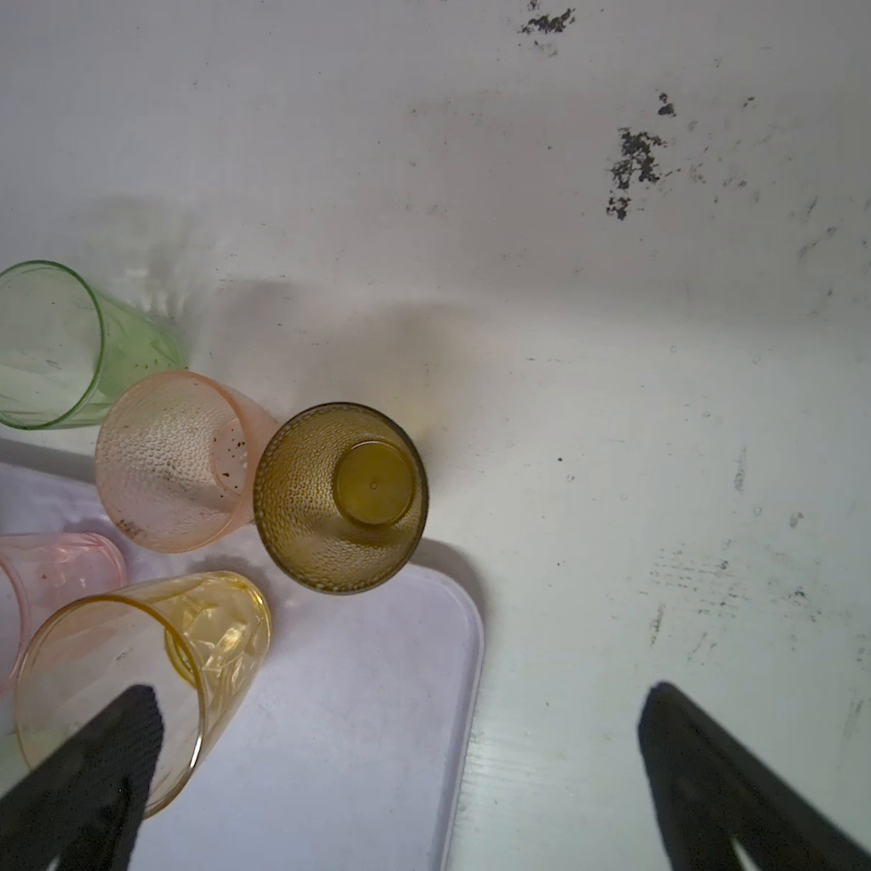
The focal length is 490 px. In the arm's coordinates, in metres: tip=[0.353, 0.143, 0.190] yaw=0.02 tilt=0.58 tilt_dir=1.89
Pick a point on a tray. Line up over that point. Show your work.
Tray: pixel (328, 778)
Spot straight below the gripper: (457, 554)
Gap right in the picture ≈ -0.072 m
Gap up in the picture ≈ -0.116 m
Picture right, in the arm's axes = (cos(yaw), sin(yaw)) = (cos(0.02), sin(0.02)) = (1.000, 0.020)
Picture up, in the arm's axes = (-sin(yaw), cos(yaw)) = (-0.020, 1.000)
Move = gap right · picture right + gap up · picture up = -0.072 · (1.000, 0.020) + (-0.116) · (-0.020, 1.000) = (-0.070, -0.117) m
Target = tip + move = (0.353, 0.143) + (-0.070, -0.117) = (0.283, 0.026) m
Length of the move = √((-0.070)² + (-0.117)²) = 0.136 m
Lined up to begin with (within 0.02 m)? 0.136 ≥ 0.02, so no
